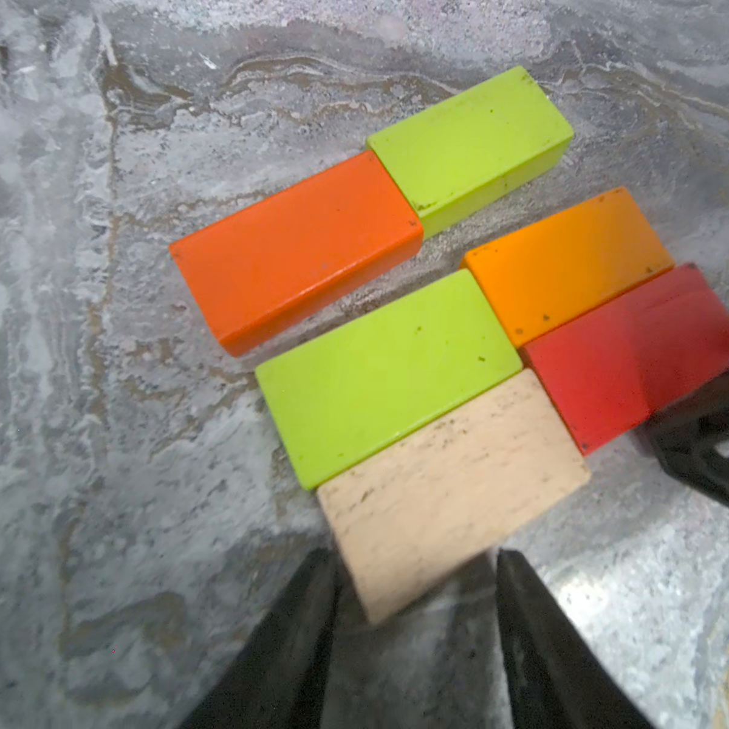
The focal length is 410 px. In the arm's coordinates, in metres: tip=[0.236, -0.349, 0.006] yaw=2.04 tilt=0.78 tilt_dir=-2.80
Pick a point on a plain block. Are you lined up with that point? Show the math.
Plain block: at (449, 481)
Where the gripper would land, going straight down: (418, 574)
Offset right in the image ≈ 0.005 m
Offset up in the image ≈ 0.020 m
Image right, in the arm's axes = (cos(yaw), sin(yaw)) = (cos(2.04), sin(2.04)) = (-0.452, 0.892)
Image up, in the arm's axes = (-sin(yaw), cos(yaw)) = (-0.892, -0.452)
Move = offset right × image right + offset up × image up = 0.005 × (-0.452, 0.892) + 0.020 × (-0.892, -0.452) = (-0.020, -0.005) m
Target = tip + move = (0.236, -0.349) + (-0.020, -0.005) = (0.216, -0.354) m
Length of the move = √((-0.020)² + (-0.005)²) = 0.021 m
Lined up (within 0.02 m)? 0.021 ≥ 0.02, so no
